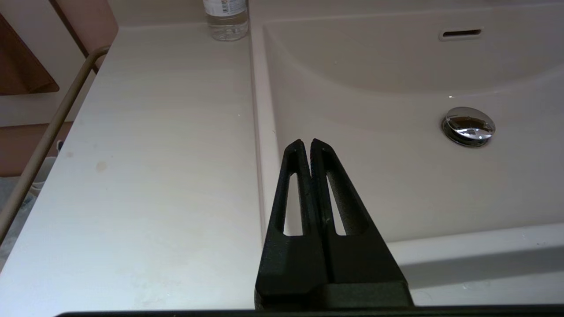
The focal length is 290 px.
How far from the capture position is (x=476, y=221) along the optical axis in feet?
1.089

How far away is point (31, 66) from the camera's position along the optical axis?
515mm

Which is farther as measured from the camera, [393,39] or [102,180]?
[393,39]

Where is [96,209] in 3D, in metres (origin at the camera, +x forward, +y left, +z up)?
(0.274, 0.181, -0.046)

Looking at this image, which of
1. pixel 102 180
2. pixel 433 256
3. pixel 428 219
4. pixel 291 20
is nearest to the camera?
pixel 433 256

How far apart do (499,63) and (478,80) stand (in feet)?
0.116

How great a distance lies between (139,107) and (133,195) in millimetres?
134

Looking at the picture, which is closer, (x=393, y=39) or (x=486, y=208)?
(x=486, y=208)

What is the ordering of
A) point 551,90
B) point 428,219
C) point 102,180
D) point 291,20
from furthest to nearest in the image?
point 551,90, point 291,20, point 428,219, point 102,180

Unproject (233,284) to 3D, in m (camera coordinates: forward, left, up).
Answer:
(0.231, 0.040, -0.099)

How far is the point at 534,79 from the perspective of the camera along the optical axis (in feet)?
1.473

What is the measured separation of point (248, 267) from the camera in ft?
0.785

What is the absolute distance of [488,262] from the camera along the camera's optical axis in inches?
8.14

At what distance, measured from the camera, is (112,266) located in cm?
24.1

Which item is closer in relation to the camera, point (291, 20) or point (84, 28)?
point (291, 20)

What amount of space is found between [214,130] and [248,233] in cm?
13.8

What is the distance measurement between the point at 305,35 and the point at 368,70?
11.2 centimetres

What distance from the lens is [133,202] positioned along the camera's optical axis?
279 millimetres

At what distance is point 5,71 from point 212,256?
1.810ft

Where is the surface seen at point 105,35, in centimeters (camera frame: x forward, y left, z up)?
(50.4, 31.5, 22.6)

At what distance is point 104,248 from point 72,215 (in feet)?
0.177

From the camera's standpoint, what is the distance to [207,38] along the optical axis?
0.463 meters

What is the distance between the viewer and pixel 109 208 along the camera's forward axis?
0.275 meters
